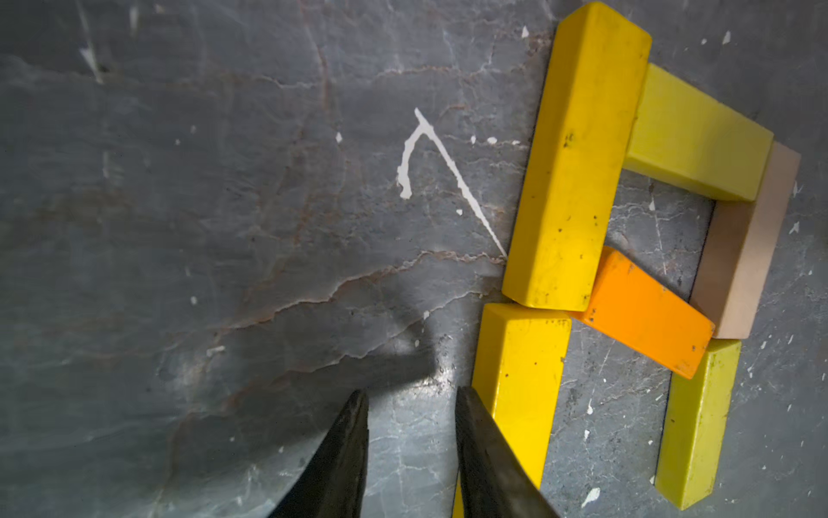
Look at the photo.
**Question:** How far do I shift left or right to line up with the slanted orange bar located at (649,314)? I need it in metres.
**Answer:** 0.098 m right

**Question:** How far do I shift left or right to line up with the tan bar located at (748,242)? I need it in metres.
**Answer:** 0.157 m right

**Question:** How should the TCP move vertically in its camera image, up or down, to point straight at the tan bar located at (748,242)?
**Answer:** up

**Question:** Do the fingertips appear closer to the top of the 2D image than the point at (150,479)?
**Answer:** yes

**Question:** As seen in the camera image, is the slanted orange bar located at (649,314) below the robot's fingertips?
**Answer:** no

